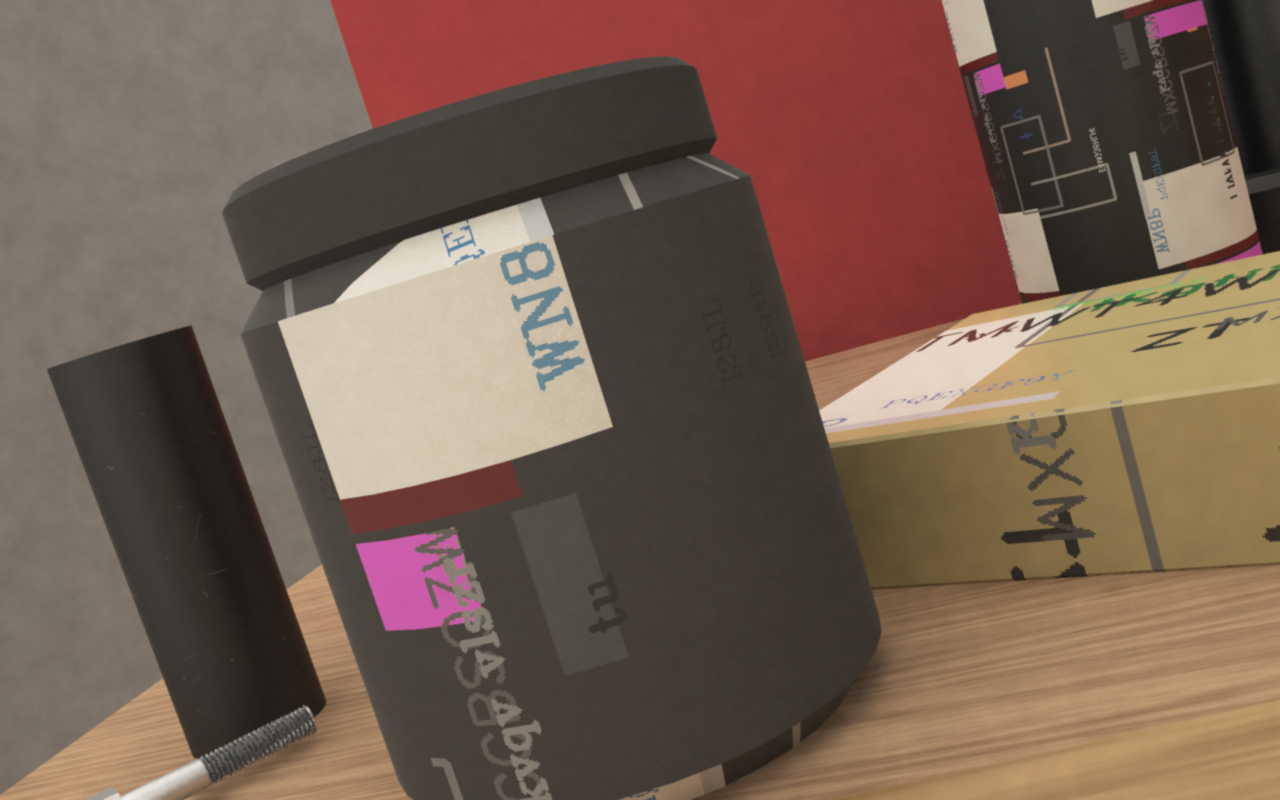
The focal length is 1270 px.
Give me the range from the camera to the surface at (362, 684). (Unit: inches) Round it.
Approximately 11 in
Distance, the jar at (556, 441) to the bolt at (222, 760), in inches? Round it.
Approximately 5 in
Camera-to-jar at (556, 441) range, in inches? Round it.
Approximately 6 in
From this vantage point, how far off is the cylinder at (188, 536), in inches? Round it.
Approximately 10 in
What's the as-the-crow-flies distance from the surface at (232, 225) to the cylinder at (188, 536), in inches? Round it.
Approximately 4 in
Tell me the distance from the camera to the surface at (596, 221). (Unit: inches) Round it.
Approximately 6 in
